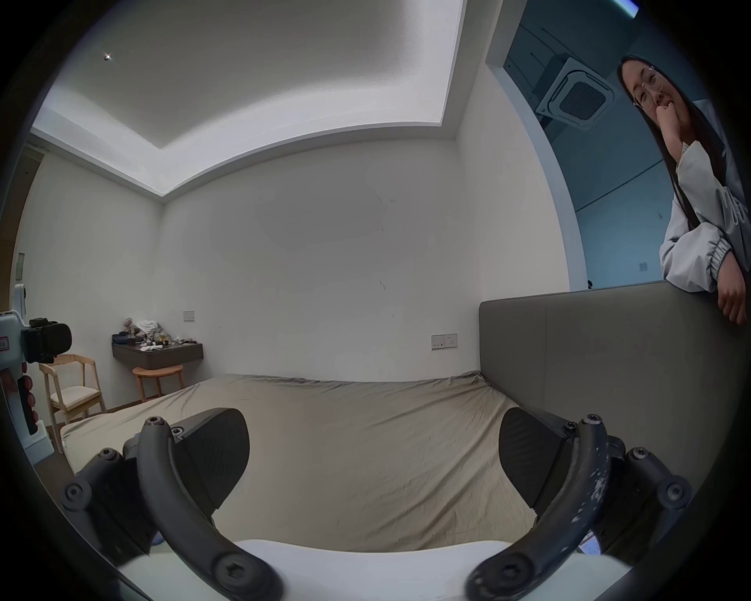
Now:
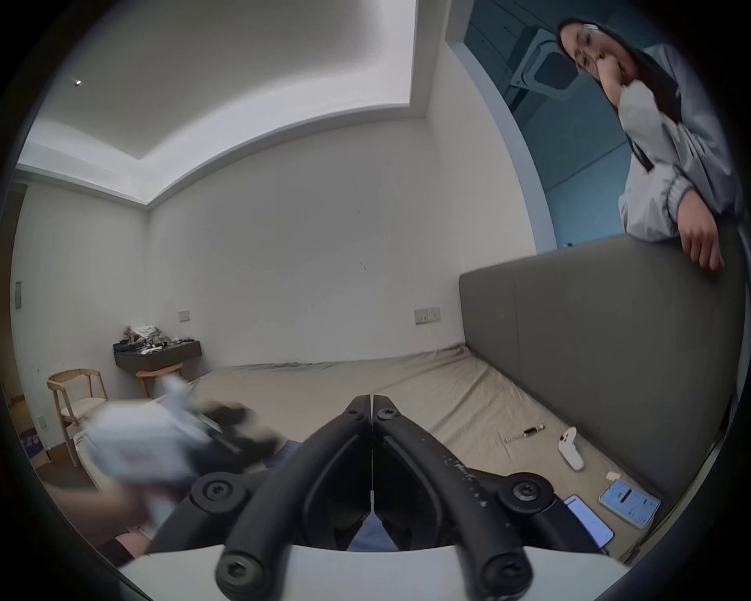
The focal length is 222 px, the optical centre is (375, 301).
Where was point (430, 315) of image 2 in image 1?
[447, 341]
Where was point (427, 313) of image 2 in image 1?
[444, 339]
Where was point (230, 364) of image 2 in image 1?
[232, 372]
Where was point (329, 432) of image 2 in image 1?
on the gripper
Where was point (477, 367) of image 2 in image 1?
[495, 399]
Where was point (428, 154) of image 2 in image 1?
[455, 176]
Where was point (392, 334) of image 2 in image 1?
[406, 358]
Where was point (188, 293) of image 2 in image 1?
[196, 293]
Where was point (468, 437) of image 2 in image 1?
[493, 473]
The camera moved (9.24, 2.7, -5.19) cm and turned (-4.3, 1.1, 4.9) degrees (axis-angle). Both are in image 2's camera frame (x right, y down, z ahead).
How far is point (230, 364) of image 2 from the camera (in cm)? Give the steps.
Match in image 1: (232, 372)
Lens distortion: too large to triangulate
Estimated depth: about 161.1 cm
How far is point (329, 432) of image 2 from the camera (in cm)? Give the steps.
Match in image 1: it moves with the camera, so can't triangulate
Estimated depth: about 7.4 cm
